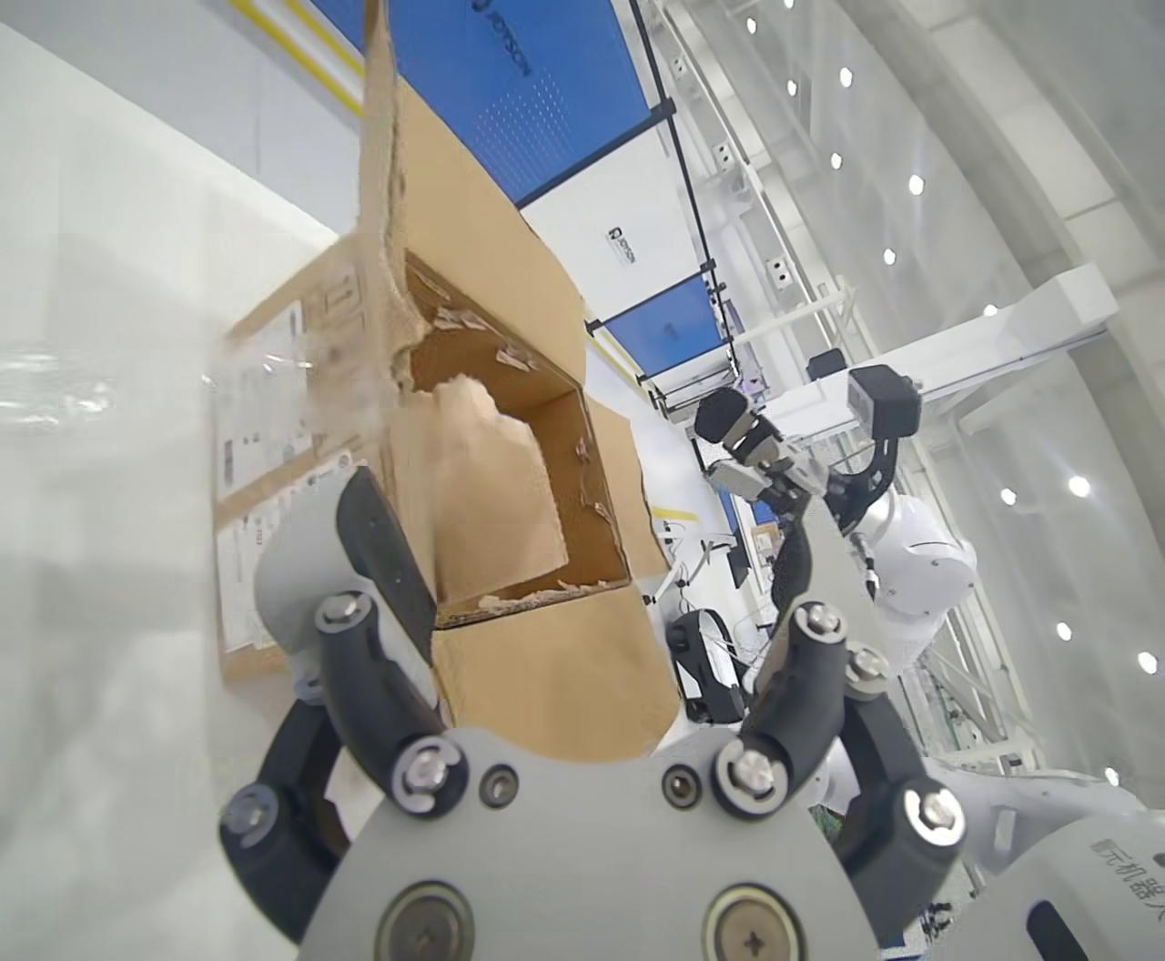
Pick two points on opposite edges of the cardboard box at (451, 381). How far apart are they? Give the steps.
Real span ≈ 33.8 cm
Opposite edges: (216, 394), (584, 375)
Span in pixels = √((584 - 216)² + (394 - 375)²) = 368 px
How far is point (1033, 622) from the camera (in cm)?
638.1
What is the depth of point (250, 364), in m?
0.274
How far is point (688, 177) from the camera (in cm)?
252.9
